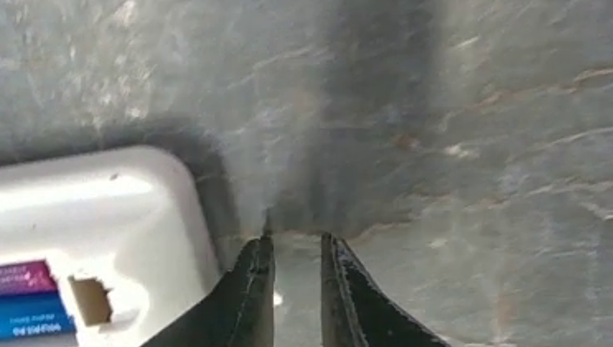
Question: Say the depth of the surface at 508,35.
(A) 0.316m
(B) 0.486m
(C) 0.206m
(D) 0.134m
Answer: D

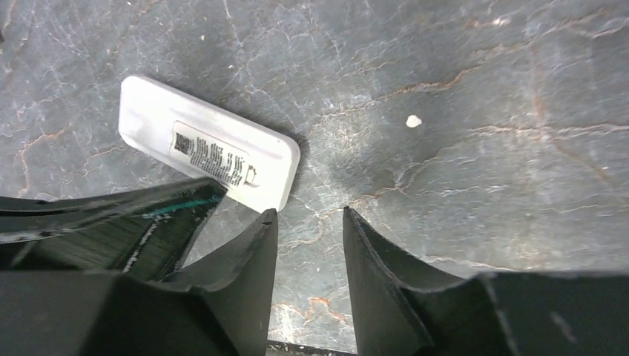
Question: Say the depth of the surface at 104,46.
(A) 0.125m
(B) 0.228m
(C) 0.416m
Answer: B

